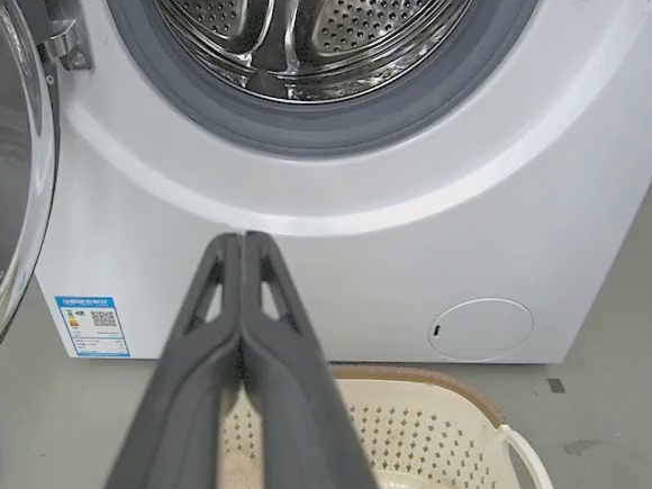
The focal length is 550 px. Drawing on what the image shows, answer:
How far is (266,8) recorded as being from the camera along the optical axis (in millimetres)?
453

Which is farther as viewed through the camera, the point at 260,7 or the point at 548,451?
the point at 548,451

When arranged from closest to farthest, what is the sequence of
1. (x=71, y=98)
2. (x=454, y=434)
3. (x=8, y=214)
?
(x=8, y=214) → (x=71, y=98) → (x=454, y=434)

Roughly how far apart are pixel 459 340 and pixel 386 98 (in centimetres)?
30.8

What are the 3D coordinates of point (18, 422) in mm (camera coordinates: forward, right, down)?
(623, -369, 215)

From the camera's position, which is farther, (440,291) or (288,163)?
(440,291)

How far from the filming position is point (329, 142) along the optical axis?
500 mm

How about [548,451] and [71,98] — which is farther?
[548,451]

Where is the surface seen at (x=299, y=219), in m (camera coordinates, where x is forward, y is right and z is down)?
(0.545, -0.029, -0.024)

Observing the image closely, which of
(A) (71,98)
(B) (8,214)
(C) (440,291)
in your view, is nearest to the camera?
(B) (8,214)

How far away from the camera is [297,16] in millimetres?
456

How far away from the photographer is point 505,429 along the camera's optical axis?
1.580ft

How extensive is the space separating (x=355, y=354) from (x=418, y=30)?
1.230ft

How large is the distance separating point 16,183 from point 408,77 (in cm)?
32.8

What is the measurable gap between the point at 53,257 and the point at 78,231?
0.050m

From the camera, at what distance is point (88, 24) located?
414mm

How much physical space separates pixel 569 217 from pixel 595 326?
0.300 m

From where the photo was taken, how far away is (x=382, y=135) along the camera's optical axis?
0.496 m

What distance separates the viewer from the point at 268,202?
0.535 metres

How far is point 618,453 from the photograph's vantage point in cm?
64.6

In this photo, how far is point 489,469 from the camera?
50.1 centimetres

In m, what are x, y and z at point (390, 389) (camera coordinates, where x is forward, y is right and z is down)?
(0.533, 0.057, 0.136)

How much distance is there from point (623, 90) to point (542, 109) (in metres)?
0.060
